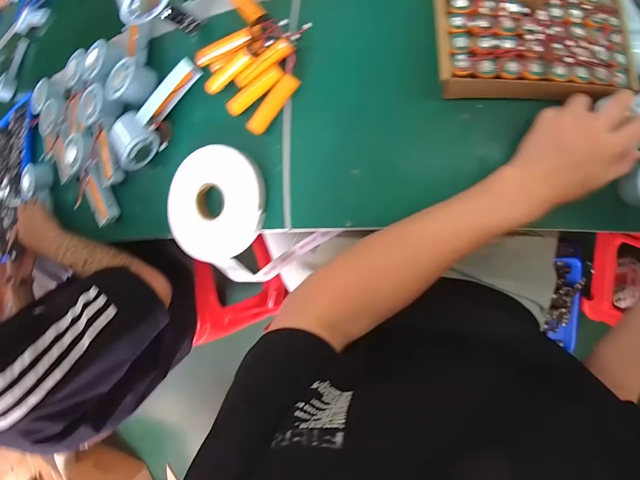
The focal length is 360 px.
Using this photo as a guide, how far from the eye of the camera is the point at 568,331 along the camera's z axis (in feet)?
3.072

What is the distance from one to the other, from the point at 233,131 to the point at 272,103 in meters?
0.061

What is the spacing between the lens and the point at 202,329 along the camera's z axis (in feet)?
2.779

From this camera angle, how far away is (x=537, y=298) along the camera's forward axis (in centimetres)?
45.6

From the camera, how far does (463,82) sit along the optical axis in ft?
0.952

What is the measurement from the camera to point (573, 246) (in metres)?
0.966

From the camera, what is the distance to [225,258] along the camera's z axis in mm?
436

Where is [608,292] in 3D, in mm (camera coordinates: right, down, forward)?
(797, 138, 770)

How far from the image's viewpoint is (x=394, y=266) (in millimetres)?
292

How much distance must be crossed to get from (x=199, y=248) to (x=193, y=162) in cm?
10.5

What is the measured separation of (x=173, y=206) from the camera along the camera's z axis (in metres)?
0.441

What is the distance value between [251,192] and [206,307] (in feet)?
1.819

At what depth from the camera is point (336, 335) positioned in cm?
30.1

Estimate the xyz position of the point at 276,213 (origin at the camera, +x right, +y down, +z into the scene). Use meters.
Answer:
(-0.051, -0.031, 0.420)

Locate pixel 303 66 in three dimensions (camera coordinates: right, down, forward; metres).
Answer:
(-0.030, -0.200, 0.387)
